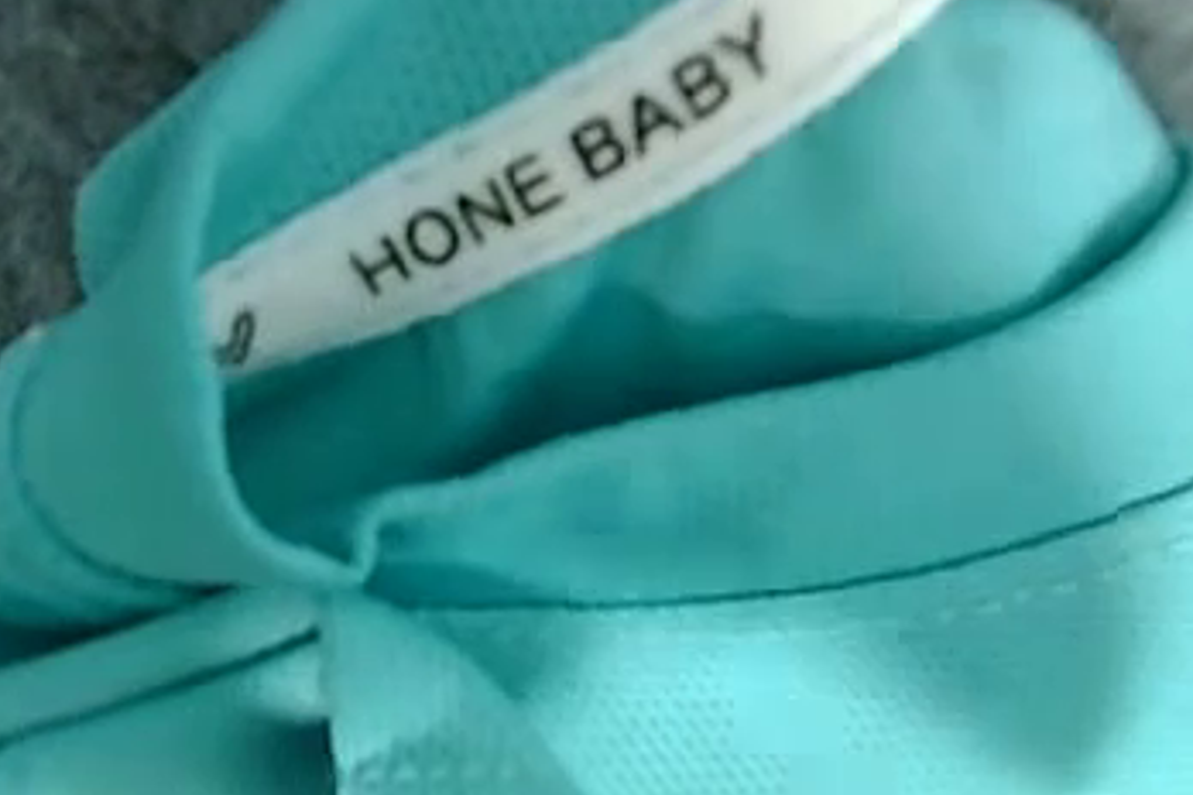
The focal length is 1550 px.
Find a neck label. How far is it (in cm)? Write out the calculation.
Pixel: (563, 111)
Edges: (548, 78), (639, 219)
Size in the image = √((639 - 548)² + (219 - 78)²) = 168 px
True size ≈ 1.2 cm
Depth = focal length × true size / size in the image = 1550 × 1.2 / 168 = 11.1 cm
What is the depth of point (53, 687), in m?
0.119
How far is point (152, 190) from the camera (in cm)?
11.2
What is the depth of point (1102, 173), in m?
0.113
